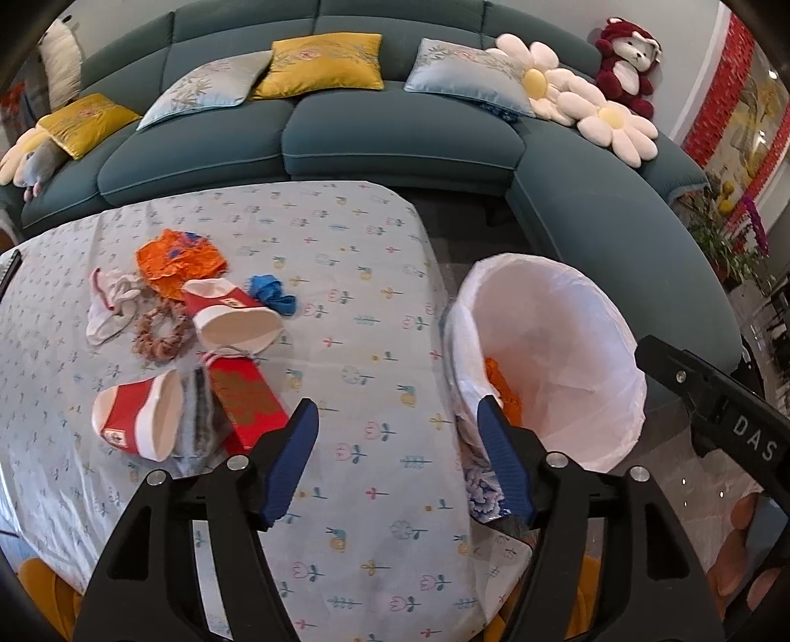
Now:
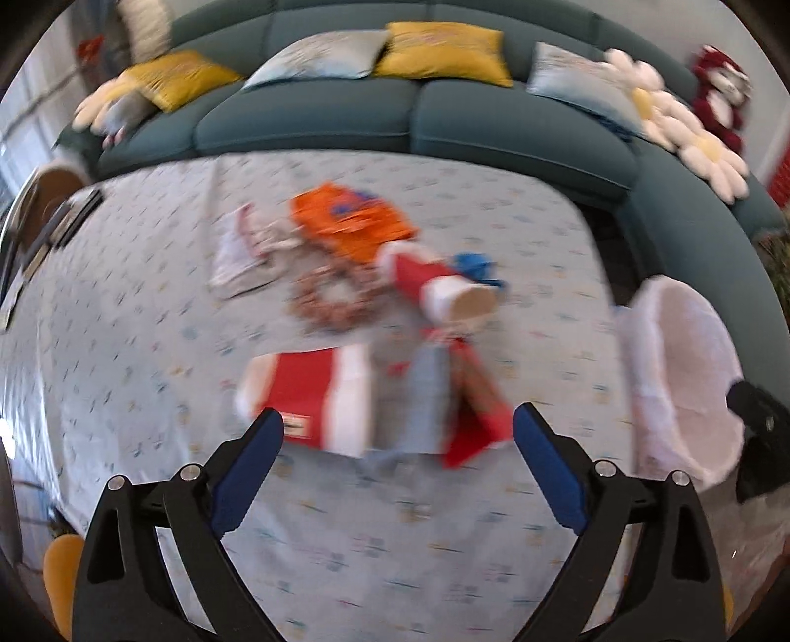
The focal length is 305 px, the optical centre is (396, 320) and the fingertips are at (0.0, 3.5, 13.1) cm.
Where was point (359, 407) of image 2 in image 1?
[146, 421]
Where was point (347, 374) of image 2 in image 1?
[151, 397]
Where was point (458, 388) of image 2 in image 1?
[212, 402]
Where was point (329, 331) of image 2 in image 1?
[157, 363]
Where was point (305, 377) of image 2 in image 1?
[130, 402]
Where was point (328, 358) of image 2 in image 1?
[144, 386]
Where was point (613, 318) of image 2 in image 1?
[431, 312]
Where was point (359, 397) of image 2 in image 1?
[152, 414]
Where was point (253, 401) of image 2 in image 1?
[99, 423]
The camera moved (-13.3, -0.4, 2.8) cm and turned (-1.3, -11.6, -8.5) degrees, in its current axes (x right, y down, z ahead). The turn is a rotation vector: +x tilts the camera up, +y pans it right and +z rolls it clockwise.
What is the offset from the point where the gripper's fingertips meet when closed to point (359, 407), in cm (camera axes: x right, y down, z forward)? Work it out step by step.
Same point in image 1: (146, 421)
Lens distortion: too large to triangulate
Estimated depth ~ 16.2 cm
Right of the camera ~ -2.0 cm
Down from the camera ~ 4.8 cm
From the fingertips = (right, down, depth) - fingertips = (-2.0, 4.8, 16.2) - (0.0, 3.5, 13.1) = (-2.0, 1.3, 3.1) cm
Is that point where the fingertips would close? no
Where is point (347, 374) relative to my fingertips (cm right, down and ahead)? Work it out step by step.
Same point in image 1: (151, 397)
Lens distortion: too large to triangulate
Estimated depth ~ 19.0 cm
Right of the camera = (x - centre x) * depth / focal length = (347 - 396) * 19.0 / 305 = -3.1 cm
Down from the camera = (y - centre y) * depth / focal length = (374 - 320) * 19.0 / 305 = 3.4 cm
From the fingertips = (right, down, depth) - fingertips = (-3.1, 3.4, 19.0) - (0.0, 3.5, 13.1) = (-3.1, -0.1, 5.9) cm
Is that point where the fingertips would close? no
